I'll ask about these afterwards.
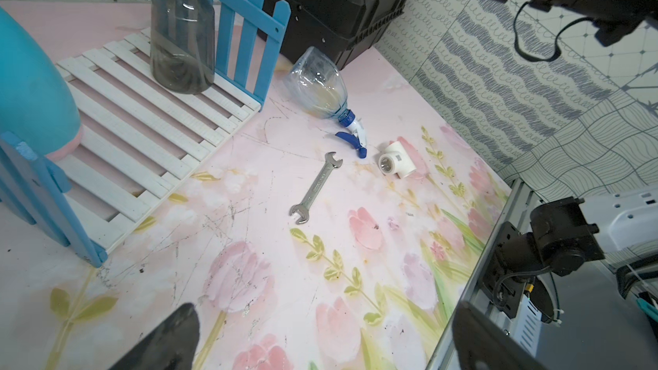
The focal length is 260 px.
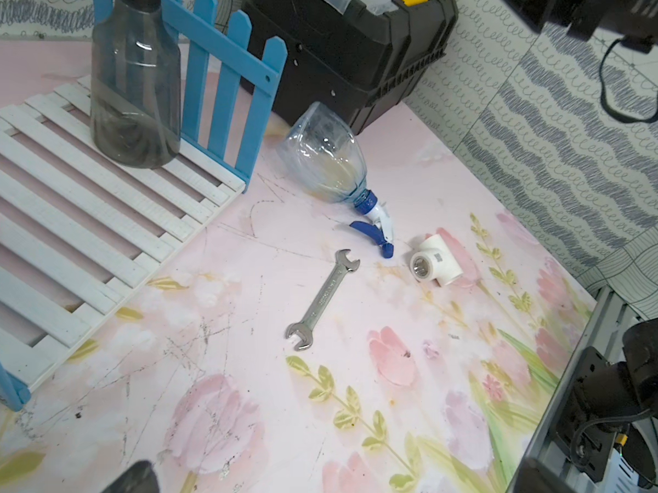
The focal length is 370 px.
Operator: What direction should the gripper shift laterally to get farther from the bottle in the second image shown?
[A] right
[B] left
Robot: A
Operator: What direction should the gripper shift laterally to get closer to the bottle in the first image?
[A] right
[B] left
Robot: B
